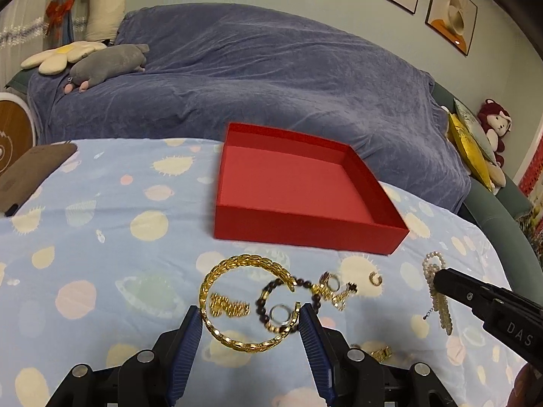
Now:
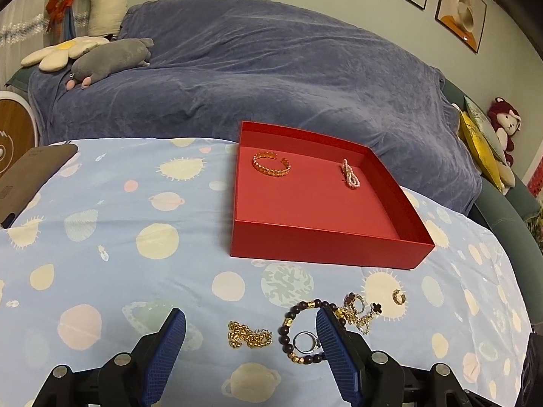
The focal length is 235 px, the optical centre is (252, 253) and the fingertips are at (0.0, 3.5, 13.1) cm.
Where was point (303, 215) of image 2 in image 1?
[283, 202]
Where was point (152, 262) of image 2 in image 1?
[144, 243]
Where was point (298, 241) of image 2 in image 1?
[277, 224]
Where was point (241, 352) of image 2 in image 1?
[220, 320]
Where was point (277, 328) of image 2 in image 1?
[255, 300]
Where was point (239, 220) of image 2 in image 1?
[221, 204]
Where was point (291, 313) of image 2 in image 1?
[267, 287]
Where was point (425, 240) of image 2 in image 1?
[400, 226]
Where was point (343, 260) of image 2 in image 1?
[320, 244]
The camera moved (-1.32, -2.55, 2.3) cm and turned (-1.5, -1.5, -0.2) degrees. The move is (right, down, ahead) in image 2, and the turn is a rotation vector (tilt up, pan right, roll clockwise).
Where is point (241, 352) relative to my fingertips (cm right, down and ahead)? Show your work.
Same point in image 1: (220, 320)
Lens distortion: too large to triangulate
Estimated depth ≈ 17.4 cm
Right of the camera ≈ -0.9 cm
Down from the camera ≈ 7.8 cm
From the fingertips = (right, down, depth) − fingertips = (-0.9, 7.8, 17.4) − (0.0, 3.5, 13.1) = (-0.9, 4.3, 4.3) cm
Between the fingers? no
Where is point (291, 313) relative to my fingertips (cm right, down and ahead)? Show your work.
Same point in image 1: (267, 287)
Lens distortion: small
Corrected for the turn = (267, 287) rotated by (1.5, 1.5, 0.2) degrees = (273, 281)
Disparity in y = 281 − 313 = -32 px
Pixels from centre = 281 − 253 = 28 px
Depth = (focal length × move down − pixels from centre × move ahead) ÷ disparity = (235 × (-2.55) − 28 × 2.3) ÷ (-32) = (-599.25 − 64.4) ÷ (-32) = -663.65 ÷ (-32) = 20.7 cm
Right of the camera ≈ 3.5 cm
Down from the camera ≈ 5.5 cm
From the fingertips = (right, down, depth) − fingertips = (3.5, 5.5, 20.7) − (0.0, 3.5, 13.1) = (3.5, 2.0, 7.6) cm
Between the fingers? no
